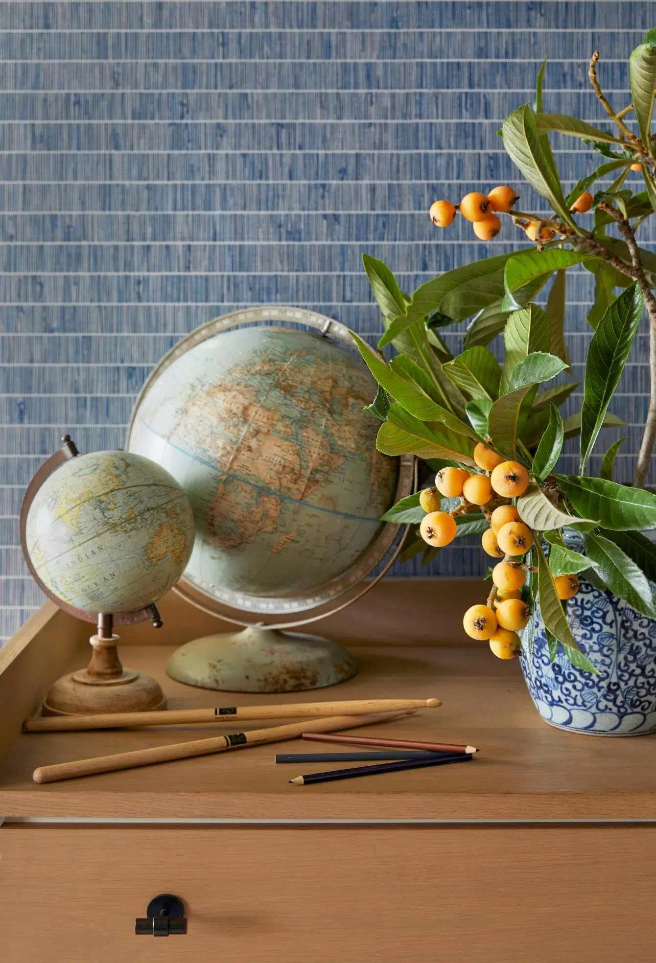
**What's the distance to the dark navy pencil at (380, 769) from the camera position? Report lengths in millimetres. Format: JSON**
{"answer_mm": 1193}

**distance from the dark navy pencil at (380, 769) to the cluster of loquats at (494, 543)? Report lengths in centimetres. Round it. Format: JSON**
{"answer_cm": 24}

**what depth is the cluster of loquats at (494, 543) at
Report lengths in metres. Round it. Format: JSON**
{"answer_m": 1.18}

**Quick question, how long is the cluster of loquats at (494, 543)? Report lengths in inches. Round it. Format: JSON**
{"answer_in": 8}

